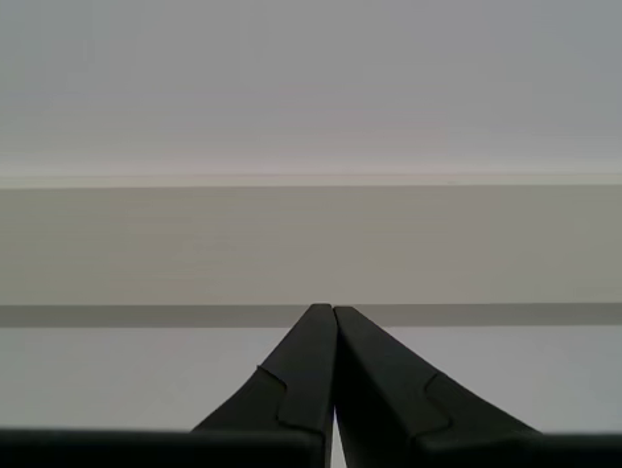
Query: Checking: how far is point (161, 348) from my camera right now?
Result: Around 45.1 centimetres
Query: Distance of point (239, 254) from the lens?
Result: Around 41.9 centimetres
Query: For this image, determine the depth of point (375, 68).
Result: Around 38.2 centimetres
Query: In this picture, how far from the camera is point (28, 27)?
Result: Around 36.7 centimetres
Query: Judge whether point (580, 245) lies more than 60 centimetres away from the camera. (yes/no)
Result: No
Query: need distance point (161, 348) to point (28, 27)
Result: Around 27.8 centimetres
